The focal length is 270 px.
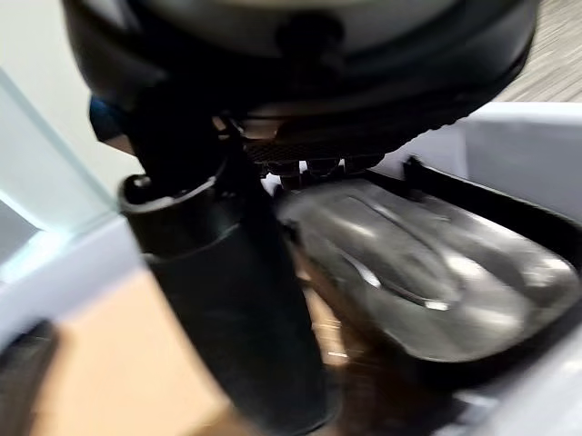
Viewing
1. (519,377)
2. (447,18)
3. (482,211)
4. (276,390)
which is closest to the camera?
(447,18)

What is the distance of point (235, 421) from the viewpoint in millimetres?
147

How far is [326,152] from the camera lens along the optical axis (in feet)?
0.23

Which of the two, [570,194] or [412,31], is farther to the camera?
[570,194]

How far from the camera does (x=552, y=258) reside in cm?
13.9

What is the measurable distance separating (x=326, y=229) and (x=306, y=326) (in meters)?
0.14

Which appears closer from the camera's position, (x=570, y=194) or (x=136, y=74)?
(x=136, y=74)

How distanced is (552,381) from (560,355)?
1.2 centimetres

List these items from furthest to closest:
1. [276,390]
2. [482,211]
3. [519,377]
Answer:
[482,211]
[519,377]
[276,390]

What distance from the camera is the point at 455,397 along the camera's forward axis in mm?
129

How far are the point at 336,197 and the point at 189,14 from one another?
194mm

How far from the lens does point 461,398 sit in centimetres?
12.8

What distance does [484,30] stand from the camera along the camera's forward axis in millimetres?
45

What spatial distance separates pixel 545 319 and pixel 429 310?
0.05 meters

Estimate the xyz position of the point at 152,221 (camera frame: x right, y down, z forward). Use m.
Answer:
(-0.025, -0.001, 0.049)

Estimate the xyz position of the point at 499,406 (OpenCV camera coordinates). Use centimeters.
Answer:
(8.8, 7.5, 11.3)

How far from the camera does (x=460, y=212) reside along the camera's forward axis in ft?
0.56

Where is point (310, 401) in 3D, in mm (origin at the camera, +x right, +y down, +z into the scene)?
(6, 49, 76)

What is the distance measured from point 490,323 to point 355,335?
0.07 meters

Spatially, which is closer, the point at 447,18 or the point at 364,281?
the point at 447,18

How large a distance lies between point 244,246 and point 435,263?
13.5 cm

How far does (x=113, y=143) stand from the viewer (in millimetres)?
60

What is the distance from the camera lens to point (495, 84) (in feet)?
0.18
